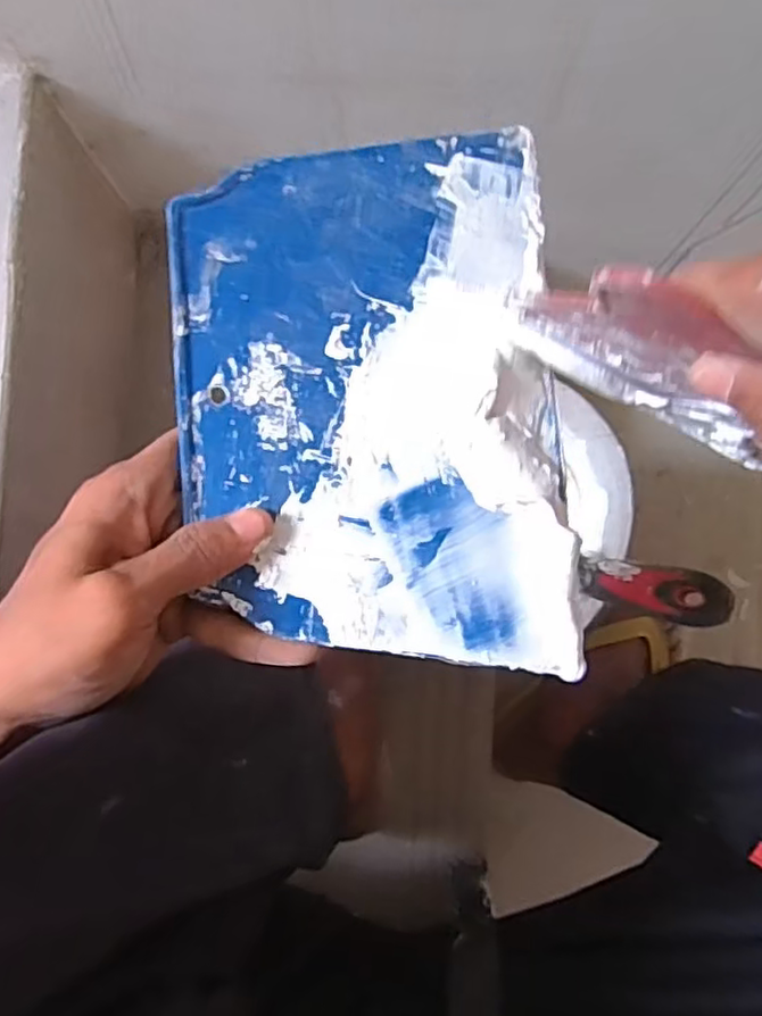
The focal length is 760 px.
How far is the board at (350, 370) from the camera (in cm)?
28.4
